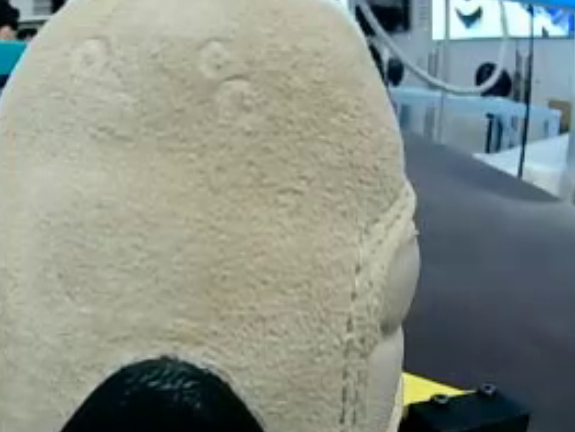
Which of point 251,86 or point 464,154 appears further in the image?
point 464,154

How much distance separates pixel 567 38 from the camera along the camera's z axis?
278.1cm

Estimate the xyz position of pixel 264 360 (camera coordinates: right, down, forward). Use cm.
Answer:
(-0.2, 1.8, 5.6)

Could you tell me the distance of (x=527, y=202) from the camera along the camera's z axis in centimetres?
43.6

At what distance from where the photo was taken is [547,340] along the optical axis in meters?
0.197

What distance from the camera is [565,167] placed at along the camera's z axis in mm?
1726

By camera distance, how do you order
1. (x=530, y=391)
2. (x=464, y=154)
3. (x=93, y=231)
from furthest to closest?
(x=464, y=154) > (x=530, y=391) > (x=93, y=231)

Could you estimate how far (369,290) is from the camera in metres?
0.062

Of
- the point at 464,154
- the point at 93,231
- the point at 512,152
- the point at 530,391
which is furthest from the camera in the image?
the point at 512,152

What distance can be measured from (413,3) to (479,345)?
531.3 cm

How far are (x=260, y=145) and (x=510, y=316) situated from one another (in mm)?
211

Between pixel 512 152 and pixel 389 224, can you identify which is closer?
pixel 389 224

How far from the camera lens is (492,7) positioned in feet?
11.911

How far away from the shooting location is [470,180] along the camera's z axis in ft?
1.658

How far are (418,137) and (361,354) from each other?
2.574ft

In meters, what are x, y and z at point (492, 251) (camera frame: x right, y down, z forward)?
(0.147, 0.026, 0.308)

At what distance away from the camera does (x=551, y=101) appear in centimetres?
278.1

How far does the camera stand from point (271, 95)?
0.194ft

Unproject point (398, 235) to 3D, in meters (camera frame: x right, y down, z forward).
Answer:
(0.016, 0.003, 0.065)

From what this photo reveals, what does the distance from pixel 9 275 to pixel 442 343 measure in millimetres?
185

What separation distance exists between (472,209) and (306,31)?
379 mm

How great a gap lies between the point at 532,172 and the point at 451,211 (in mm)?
1676

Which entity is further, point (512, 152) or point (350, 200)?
point (512, 152)
